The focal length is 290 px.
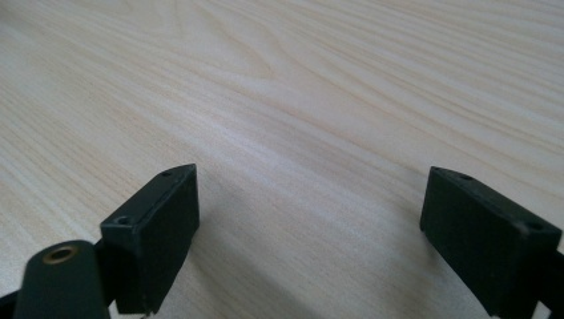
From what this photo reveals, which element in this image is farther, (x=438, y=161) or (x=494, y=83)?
(x=494, y=83)

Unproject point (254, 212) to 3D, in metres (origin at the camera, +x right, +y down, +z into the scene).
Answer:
(-0.010, 0.019, 0.105)

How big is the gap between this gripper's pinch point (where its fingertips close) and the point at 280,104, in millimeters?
37

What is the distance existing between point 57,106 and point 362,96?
5.42 inches

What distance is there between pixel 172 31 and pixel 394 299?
160 mm

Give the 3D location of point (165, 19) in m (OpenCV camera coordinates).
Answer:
(-0.064, -0.077, 0.159)

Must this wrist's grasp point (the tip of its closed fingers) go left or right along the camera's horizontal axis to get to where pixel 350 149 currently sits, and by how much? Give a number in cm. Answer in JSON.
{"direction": "right", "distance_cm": 1.9}

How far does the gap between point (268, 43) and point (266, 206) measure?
0.089 m

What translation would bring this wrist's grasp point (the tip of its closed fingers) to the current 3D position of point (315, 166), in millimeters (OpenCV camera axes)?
(5, -4, 2)

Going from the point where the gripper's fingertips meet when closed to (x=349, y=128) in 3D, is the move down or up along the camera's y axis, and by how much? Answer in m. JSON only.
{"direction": "up", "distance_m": 0.020}

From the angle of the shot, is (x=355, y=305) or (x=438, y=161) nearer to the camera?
(x=355, y=305)

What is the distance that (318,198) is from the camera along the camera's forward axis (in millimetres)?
108

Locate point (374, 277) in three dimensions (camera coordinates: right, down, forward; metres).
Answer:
(0.031, 0.039, 0.095)

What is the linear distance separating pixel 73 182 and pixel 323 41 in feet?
0.426

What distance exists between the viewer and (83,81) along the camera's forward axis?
0.447 feet

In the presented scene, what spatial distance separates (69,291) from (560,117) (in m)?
0.180

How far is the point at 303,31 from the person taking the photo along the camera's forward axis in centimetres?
15.4

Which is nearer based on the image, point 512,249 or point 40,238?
point 512,249

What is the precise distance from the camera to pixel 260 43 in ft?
0.490

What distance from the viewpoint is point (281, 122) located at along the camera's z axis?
0.125 meters

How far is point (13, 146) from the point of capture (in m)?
0.119

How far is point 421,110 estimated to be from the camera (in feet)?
0.420

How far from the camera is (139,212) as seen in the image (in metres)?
0.062

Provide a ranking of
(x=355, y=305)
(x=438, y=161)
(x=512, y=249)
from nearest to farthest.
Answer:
(x=512, y=249) < (x=355, y=305) < (x=438, y=161)

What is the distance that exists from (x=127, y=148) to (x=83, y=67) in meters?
0.057

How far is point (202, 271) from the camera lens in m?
0.096

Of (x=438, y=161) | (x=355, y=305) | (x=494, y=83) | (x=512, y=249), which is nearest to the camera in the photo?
(x=512, y=249)
